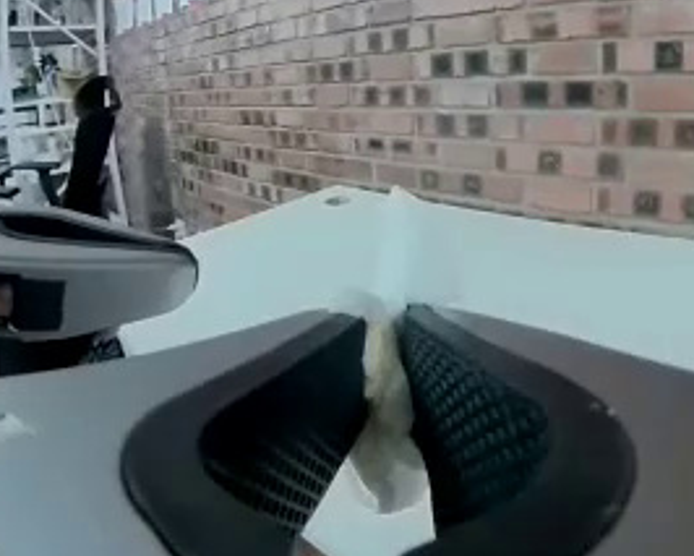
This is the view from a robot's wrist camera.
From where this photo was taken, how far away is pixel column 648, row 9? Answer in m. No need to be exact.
It's about 0.38 metres away.
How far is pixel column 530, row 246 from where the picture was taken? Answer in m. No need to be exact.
Roughly 0.59 metres.
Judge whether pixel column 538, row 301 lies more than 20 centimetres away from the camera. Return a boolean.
True
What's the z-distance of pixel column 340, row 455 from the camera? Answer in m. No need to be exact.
0.12 metres from the camera.
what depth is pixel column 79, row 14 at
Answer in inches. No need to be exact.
87 inches or so.
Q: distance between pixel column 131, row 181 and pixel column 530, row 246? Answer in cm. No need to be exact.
My estimate is 232 centimetres.
